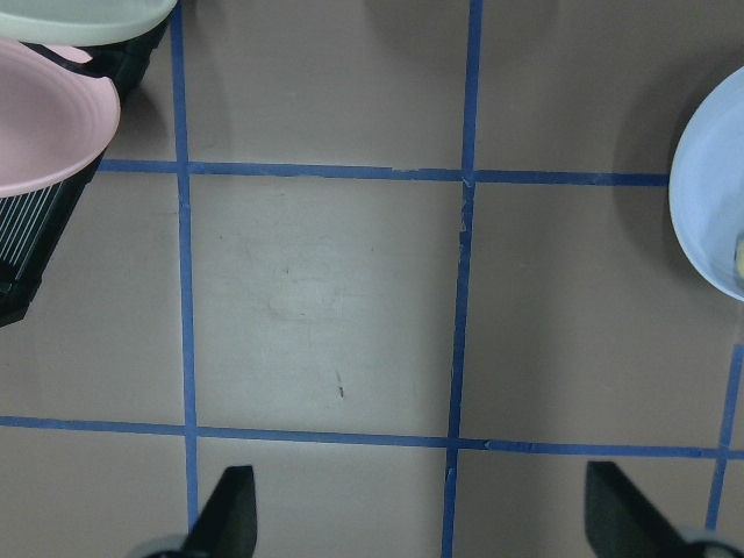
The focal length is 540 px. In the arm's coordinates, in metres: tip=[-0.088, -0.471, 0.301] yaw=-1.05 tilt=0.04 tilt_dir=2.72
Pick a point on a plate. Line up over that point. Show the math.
Plate: pixel (58, 113)
Spot straight below the gripper: (404, 297)
Gap right in the image ≈ -0.262 m
Gap up in the image ≈ 0.154 m
Image right, in the arm's axes = (cos(yaw), sin(yaw)) = (cos(-1.05), sin(-1.05)) = (0.498, -0.867)
Image up, in the arm's axes = (-sin(yaw), cos(yaw)) = (0.867, 0.498)
Move = gap right × image right + gap up × image up = -0.262 × (0.498, -0.867) + 0.154 × (0.867, 0.498) = (0.003, 0.304) m
Goal = tip + move = (-0.088, -0.471) + (0.003, 0.304) = (-0.085, -0.167) m
Distance to move = √(0.003² + 0.304²) = 0.304 m
Lined up to begin with (within 0.02 m)? 0.304 ≥ 0.02, so no
